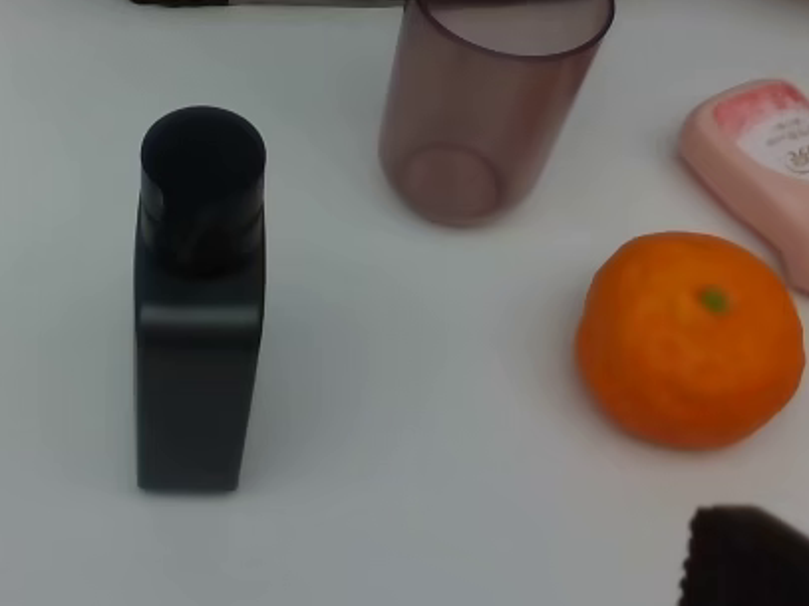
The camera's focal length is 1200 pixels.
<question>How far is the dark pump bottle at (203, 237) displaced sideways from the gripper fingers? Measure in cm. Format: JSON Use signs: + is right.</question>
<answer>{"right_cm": -1.4}</answer>
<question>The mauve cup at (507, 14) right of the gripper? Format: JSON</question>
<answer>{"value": true}</answer>
